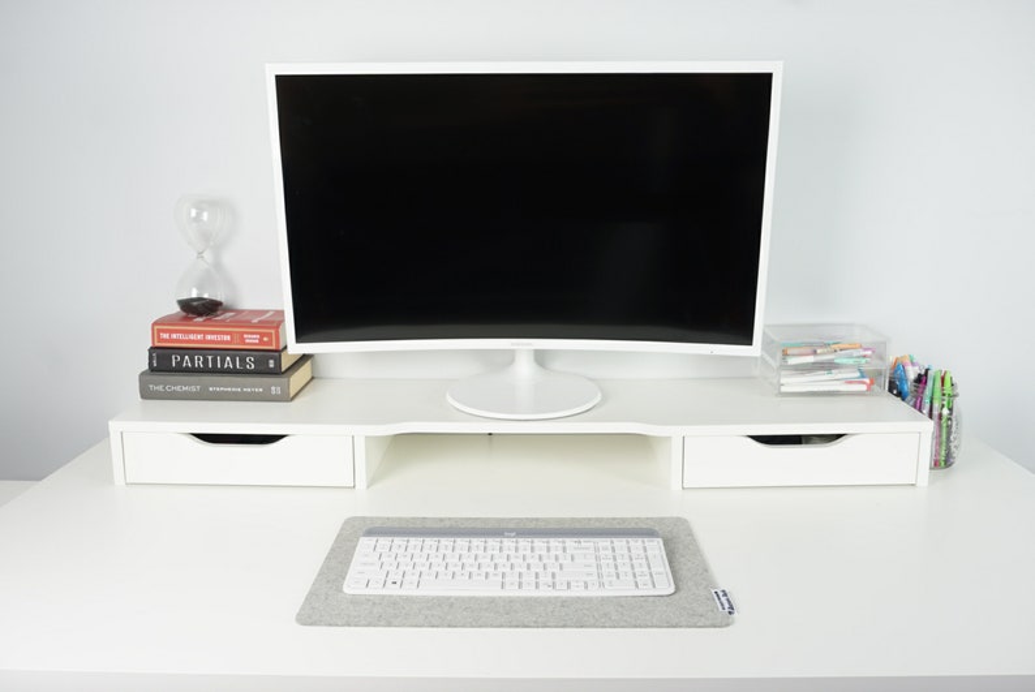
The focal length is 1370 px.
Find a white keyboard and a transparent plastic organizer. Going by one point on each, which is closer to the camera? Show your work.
White keyboard: pixel (510, 563), depth ~ 166.5 cm
Transparent plastic organizer: pixel (824, 360), depth ~ 199.4 cm
Depths: 166.5 < 199.4
Closer to the camera: white keyboard
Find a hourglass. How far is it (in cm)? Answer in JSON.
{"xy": [201, 240], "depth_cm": 205.2}
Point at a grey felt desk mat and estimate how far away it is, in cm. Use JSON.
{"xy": [519, 610], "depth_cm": 158.4}
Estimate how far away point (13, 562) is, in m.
1.687
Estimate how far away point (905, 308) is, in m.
2.116
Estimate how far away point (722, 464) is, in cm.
188.0
